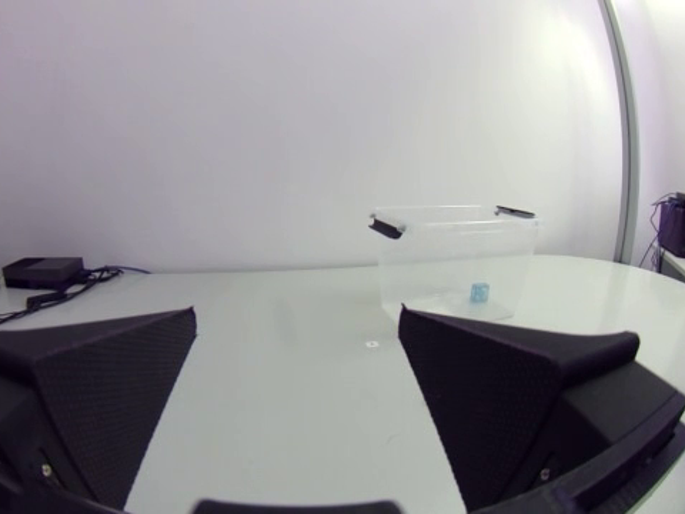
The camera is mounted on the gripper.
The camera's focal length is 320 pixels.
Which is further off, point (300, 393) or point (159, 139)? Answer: point (159, 139)
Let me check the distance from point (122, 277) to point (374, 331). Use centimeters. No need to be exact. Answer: Looks like 63 centimetres.
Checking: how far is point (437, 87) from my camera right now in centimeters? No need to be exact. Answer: 75 centimetres, roughly.
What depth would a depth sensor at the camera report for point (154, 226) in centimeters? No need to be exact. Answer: Depth: 71 centimetres.
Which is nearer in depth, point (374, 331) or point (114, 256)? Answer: Point (374, 331) is the nearer one.
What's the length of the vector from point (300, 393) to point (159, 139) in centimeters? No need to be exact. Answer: Approximately 66 centimetres.
